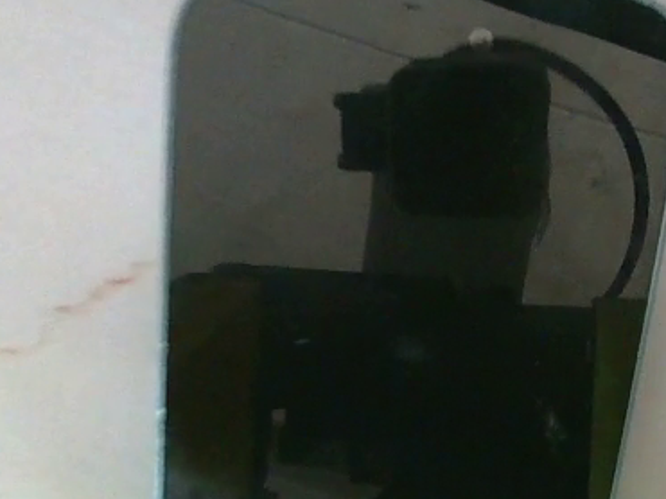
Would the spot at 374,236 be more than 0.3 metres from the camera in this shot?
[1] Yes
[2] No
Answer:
2
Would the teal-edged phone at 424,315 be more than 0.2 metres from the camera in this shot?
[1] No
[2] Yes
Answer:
1
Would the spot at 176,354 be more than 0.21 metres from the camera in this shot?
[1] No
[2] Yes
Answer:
1
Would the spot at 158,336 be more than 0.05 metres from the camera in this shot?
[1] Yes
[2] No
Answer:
1
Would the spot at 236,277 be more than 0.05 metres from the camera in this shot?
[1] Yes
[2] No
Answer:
1
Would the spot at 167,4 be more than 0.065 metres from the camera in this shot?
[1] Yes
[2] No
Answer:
1
